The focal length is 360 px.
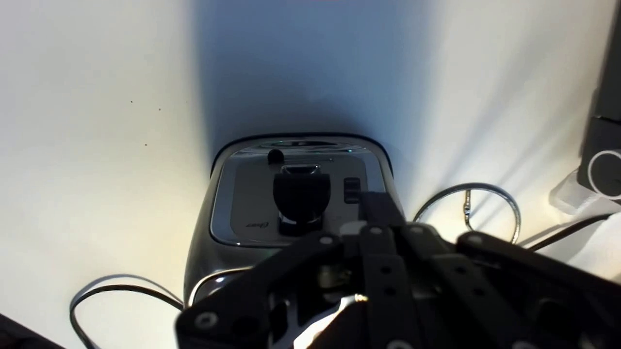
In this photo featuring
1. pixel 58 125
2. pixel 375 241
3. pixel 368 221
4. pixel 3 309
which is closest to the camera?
pixel 375 241

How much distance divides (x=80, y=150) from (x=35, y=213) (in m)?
0.10

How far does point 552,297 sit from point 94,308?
0.50m

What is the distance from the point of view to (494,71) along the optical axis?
0.32m

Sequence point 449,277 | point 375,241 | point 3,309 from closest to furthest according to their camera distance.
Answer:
point 449,277 → point 375,241 → point 3,309

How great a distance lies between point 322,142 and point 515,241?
256mm

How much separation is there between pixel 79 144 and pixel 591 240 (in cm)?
54.7

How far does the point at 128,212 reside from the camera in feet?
1.25

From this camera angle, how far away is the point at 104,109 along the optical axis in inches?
13.01

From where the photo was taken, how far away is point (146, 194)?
1.216ft

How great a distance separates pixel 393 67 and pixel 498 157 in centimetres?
14.3

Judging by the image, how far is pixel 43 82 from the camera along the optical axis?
1.047ft

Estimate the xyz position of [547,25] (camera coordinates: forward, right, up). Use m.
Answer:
(0.300, 0.197, 0.127)

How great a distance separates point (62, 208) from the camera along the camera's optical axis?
37.8cm

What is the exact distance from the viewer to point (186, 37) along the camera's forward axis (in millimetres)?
303

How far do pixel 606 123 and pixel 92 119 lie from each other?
0.46 m

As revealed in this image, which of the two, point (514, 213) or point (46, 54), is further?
point (514, 213)

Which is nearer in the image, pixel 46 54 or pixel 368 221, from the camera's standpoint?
pixel 368 221

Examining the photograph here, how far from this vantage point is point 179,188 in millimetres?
368

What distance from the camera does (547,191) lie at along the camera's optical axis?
14.60 inches

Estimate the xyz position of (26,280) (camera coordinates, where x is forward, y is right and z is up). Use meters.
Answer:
(0.422, -0.339, -0.123)

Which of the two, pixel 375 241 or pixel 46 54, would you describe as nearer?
pixel 375 241

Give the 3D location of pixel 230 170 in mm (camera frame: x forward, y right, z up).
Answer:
(281, -65, 5)
